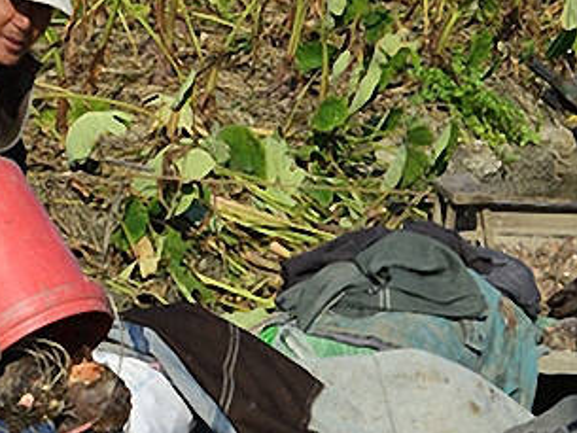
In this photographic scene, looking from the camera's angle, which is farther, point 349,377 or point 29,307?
point 349,377

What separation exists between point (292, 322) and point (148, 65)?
3799 millimetres

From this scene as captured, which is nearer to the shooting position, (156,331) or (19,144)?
(19,144)

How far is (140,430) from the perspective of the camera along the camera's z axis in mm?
4489

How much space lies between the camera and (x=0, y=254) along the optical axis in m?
3.78

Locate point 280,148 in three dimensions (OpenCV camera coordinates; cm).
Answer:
(-3, -27, 671)

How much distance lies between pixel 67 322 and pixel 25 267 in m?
0.22

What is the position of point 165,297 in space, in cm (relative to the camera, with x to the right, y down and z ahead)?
(-45, 30, 615)

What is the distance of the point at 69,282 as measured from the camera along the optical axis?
151 inches

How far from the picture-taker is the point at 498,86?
36.5 feet

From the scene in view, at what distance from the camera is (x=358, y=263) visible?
5460 mm

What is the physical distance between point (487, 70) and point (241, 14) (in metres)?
2.22

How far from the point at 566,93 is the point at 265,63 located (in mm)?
2229

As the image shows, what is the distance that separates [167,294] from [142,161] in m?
0.90

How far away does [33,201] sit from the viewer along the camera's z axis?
3918 mm

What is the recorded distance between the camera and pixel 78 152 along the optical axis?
6.28 m

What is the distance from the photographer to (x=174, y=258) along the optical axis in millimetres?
6153

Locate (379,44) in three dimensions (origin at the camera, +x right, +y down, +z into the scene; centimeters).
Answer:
(43, -81, 803)

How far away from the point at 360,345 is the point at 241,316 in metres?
0.80

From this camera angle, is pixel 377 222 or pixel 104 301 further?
pixel 377 222

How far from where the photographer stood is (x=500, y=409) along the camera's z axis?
4996 mm

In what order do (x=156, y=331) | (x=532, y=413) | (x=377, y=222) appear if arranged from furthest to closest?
1. (x=377, y=222)
2. (x=532, y=413)
3. (x=156, y=331)

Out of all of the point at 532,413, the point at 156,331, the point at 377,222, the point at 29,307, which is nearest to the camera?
the point at 29,307
